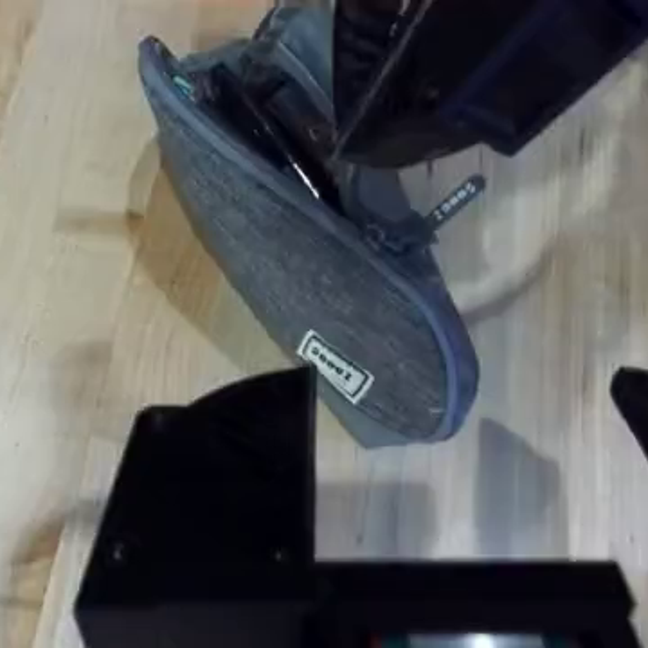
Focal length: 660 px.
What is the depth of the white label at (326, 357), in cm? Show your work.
True size ≈ 3.8 cm
Edge pixels: (304, 339), (367, 393)
Size in the image = √((367 − 304)² + (393 − 339)²) = 83 px
Depth = focal length × true size / size in the image = 660 × 3.8 / 83 = 30.2 cm
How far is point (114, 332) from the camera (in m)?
0.336
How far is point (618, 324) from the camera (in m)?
0.364
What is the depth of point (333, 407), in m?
0.324
